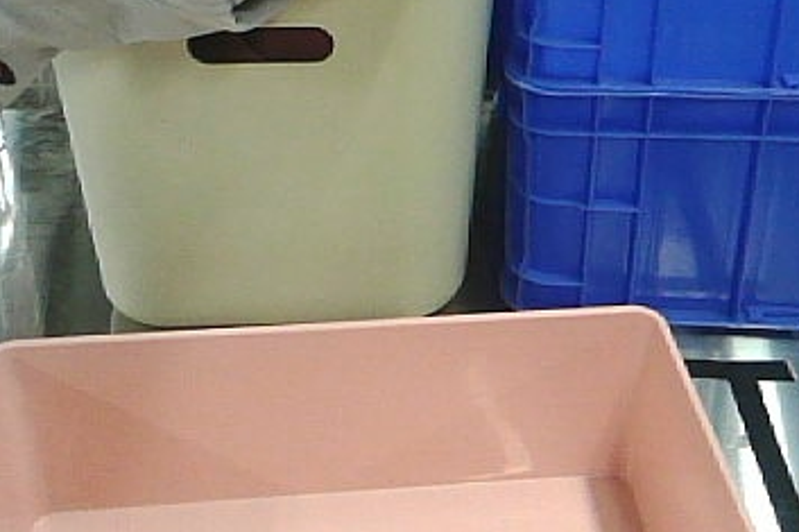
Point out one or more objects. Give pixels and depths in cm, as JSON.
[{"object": "pink plastic bin", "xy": [557, 476], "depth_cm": 57.4}, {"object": "cream plastic basket", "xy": [315, 157], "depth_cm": 62.6}]
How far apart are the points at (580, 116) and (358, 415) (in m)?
0.206
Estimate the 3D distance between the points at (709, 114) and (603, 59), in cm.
7.0
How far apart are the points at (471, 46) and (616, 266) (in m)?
0.168
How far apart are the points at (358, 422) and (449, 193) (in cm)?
15.4
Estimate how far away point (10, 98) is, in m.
0.534
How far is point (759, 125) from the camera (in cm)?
62.5
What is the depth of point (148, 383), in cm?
53.3
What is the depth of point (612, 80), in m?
0.612
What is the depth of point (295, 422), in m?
0.549
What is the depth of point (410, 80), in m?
0.606
